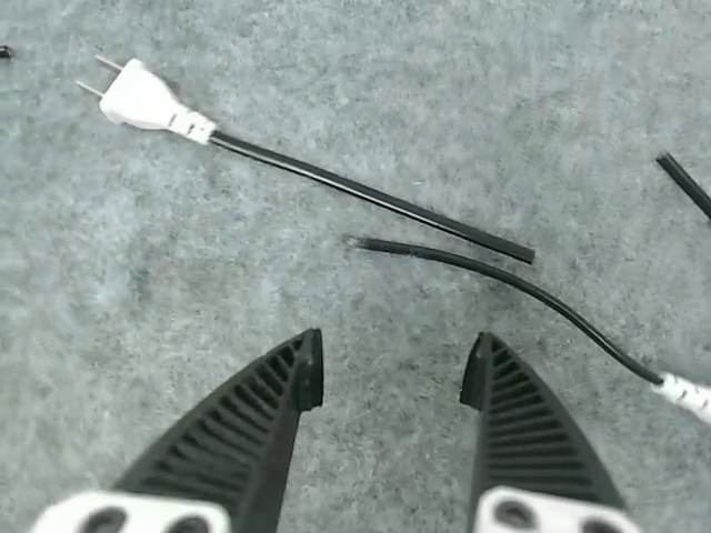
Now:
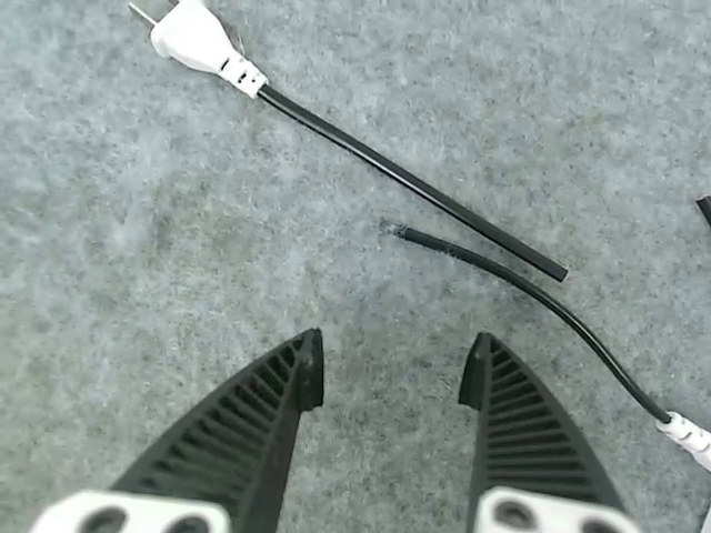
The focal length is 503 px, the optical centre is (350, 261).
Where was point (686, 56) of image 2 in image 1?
[622, 18]
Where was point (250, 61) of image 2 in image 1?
[197, 111]
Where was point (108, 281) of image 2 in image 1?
[97, 339]
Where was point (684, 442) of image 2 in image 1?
[682, 401]
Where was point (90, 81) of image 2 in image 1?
[54, 159]
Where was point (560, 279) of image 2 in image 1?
[529, 261]
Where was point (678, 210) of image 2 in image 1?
[640, 170]
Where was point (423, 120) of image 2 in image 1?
[371, 134]
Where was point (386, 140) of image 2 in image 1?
[338, 159]
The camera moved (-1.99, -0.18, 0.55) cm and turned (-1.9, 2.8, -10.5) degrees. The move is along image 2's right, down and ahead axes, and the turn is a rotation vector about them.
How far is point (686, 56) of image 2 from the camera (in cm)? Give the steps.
Match in image 1: (622, 18)
Lens distortion: small
Corrected for the turn = (622, 18) rotated by (1.9, -2.8, 10.5) degrees = (635, 55)
Disparity in x = 635 - 686 = -51 px
Pixels from centre = 635 - 350 = 285 px
Depth = (focal length × move right - pixels from centre × move ahead) / disparity = (503 × (-1.99) - 285 × 0.55) / (-51) = (-1000.97 - 156.75) / (-51) = -1157.72 / (-51) = 22.7 cm
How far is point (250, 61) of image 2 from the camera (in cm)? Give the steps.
Match in image 1: (197, 111)
Lens distortion: small
Corrected for the turn = (197, 111) rotated by (1.9, -2.8, 10.5) degrees = (200, 62)
Disparity in x = 200 - 250 = -50 px
Pixels from centre = 200 - 350 = -150 px
Depth = (focal length × move right - pixels from centre × move ahead) / disparity = (503 × (-1.99) - (-150) × 0.55) / (-50) = (-1000.97 - (-82.5)) / (-50) = -918.47 / (-50) = 18.4 cm
